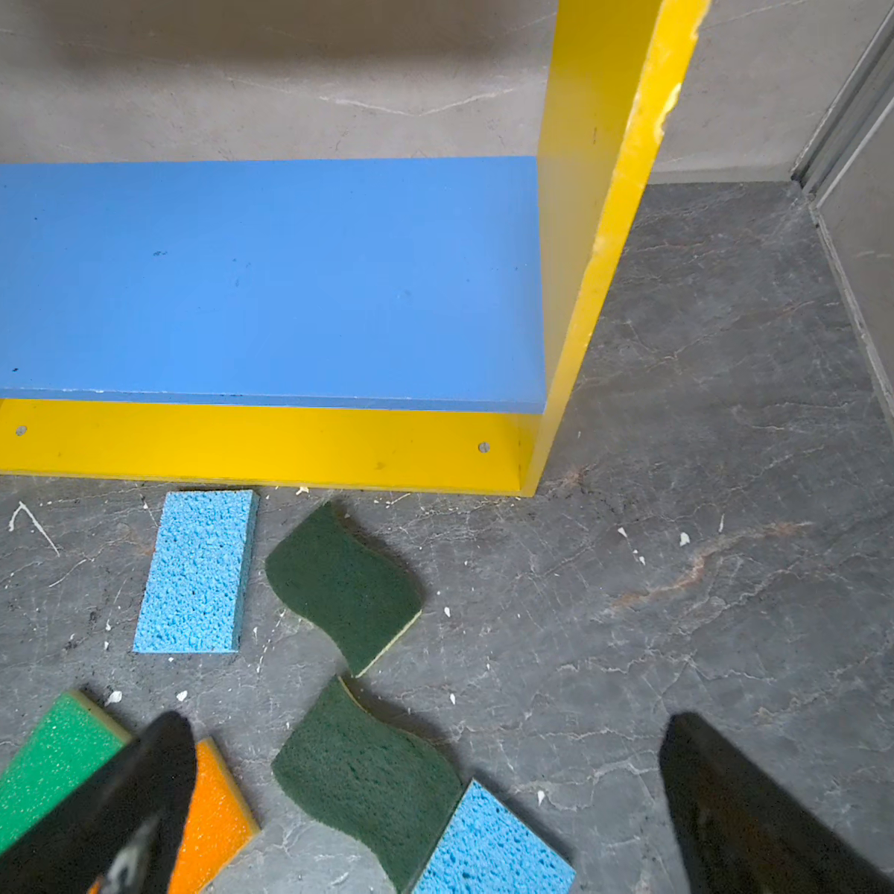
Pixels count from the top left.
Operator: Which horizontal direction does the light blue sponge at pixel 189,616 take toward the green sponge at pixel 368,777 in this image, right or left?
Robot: Right.
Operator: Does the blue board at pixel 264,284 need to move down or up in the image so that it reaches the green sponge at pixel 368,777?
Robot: Down.
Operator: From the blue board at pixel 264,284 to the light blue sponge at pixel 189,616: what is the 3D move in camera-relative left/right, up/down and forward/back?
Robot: Left 7.2 cm / down 22.6 cm / forward 4.5 cm.
